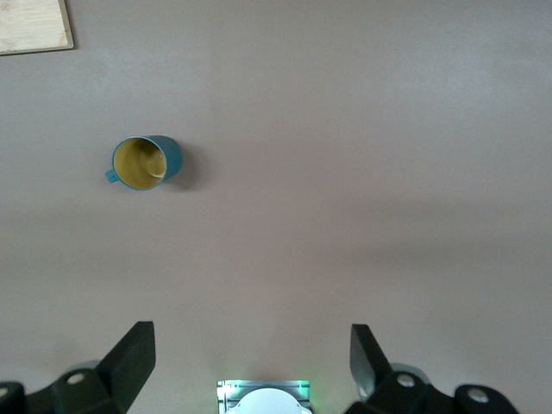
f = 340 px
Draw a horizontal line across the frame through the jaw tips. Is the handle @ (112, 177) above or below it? In the frame, the handle @ (112, 177) is above the jaw tips.
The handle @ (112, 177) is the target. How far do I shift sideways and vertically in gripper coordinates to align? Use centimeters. You'd move 24.3 centimeters to the left and 6.7 centimeters up.
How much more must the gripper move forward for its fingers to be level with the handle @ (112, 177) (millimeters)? 364 millimeters along the approach axis.
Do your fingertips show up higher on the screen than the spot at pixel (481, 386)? Yes.
